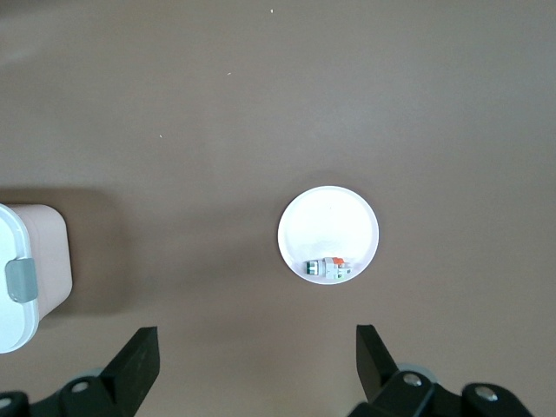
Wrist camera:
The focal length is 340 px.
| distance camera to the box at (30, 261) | 50 cm |
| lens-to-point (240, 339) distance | 67 cm |
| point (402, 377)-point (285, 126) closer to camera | Point (402, 377) |
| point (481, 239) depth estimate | 64 cm |
